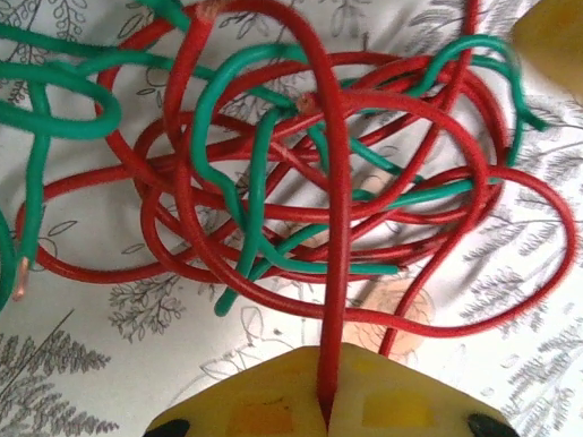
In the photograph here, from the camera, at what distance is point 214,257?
0.09 metres

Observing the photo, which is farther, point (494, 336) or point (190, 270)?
point (494, 336)

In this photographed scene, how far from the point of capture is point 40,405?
0.12 metres

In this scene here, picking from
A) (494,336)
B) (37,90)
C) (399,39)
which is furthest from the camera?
(494,336)

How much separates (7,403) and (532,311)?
159 millimetres

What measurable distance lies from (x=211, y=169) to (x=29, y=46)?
55 millimetres

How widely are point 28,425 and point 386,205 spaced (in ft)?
0.35

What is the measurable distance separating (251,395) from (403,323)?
0.06 metres

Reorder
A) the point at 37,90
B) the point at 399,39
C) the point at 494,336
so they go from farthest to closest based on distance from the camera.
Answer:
the point at 494,336, the point at 399,39, the point at 37,90

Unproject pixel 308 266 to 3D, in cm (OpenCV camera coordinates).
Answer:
(0.4, 1.2, 11.2)

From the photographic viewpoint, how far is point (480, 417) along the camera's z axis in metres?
0.06

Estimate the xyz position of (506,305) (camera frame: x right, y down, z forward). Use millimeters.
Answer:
(73, 29, 145)

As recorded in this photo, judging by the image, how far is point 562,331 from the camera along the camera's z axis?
153mm

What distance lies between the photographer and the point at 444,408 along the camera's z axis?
0.07 m

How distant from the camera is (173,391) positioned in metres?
0.12

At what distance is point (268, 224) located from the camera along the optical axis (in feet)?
0.39

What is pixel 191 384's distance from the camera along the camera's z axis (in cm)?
12.5

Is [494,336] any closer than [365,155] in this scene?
No

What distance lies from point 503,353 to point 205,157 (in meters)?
0.12

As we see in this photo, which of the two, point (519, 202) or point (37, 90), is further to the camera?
point (519, 202)

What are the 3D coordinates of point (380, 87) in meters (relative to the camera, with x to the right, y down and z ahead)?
(0.023, -0.034, 0.112)

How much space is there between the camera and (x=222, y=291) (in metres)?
0.12

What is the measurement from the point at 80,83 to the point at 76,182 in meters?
0.03
